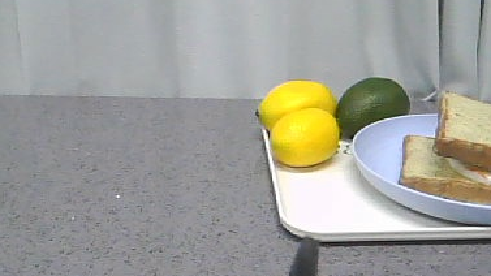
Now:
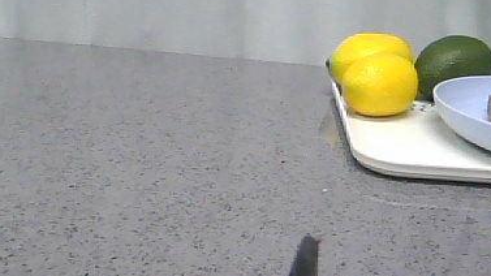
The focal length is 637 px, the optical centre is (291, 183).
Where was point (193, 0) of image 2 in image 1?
[126, 46]
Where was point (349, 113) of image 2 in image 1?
[278, 167]
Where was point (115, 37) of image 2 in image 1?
[52, 85]
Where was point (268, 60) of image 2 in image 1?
[203, 96]
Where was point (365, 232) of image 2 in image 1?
out of view
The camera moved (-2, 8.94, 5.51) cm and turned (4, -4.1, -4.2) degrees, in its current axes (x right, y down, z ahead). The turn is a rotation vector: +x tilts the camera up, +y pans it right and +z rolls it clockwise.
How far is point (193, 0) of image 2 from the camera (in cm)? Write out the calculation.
In image 1: (126, 46)
Lens distortion: small
Without the rotation = (126, 46) rotated by (-4, 4.1, 4.2) degrees = (184, 84)
Shift in y = 84 - 0 = 84 px
Pixels from centre = 84 - 183 = -99 px
Depth = (focal length * move down - pixels from centre * move ahead) / shift = (637 * 8.94 - (-99) * 5.51) / 84 = (5694.78 - (-545.49)) / 84 = 6240.27 / 84 = 74.3 cm
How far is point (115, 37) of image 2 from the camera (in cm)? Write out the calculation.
In image 1: (52, 85)
Lens distortion: small
Without the rotation = (52, 85) rotated by (-4, 4.1, 4.2) degrees = (110, 117)
Shift in y = 117 - 37 = 80 px
Pixels from centre = 117 - 183 = -66 px
Depth = (focal length * move down - pixels from centre * move ahead) / shift = (637 * 8.94 - (-66) * 5.51) / 80 = (5694.78 - (-363.66)) / 80 = 6058.44 / 80 = 75.7 cm
